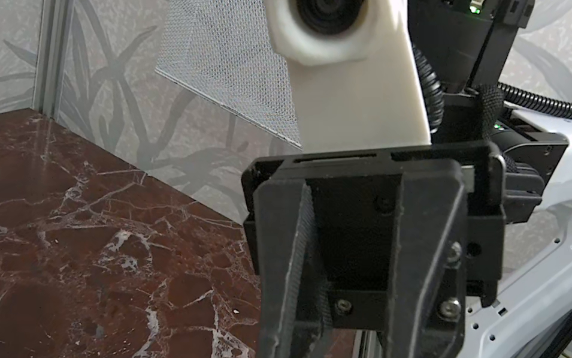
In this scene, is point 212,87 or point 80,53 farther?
point 80,53

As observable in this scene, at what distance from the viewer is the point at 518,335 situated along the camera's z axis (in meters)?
0.38

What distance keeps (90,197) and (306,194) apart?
588 mm

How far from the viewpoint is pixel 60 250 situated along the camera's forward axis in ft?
1.73

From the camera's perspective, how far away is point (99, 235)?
57.9cm

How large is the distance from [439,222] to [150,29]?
0.74 meters

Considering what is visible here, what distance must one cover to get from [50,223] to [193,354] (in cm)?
26.8

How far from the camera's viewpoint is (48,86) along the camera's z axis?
0.81m

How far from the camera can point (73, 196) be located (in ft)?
2.06

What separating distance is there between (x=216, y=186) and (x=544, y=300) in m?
0.59

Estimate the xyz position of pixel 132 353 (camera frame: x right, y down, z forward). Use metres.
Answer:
(-0.170, 0.183, 0.444)

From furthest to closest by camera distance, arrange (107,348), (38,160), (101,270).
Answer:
(38,160)
(101,270)
(107,348)

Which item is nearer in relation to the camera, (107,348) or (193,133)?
(107,348)

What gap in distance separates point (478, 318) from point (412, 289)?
349 millimetres

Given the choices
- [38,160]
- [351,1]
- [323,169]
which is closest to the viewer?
[351,1]

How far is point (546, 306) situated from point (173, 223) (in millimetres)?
528

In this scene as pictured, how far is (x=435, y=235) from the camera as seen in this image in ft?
0.38

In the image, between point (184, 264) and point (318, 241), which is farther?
point (184, 264)

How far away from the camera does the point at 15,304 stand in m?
0.44

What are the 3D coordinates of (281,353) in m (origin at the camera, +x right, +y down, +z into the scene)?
(-0.001, 0.043, 0.104)

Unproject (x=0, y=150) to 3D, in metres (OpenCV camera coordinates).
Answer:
(-0.443, -0.038, 0.652)

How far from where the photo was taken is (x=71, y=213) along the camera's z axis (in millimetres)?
595

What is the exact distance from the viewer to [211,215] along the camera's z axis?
0.73m
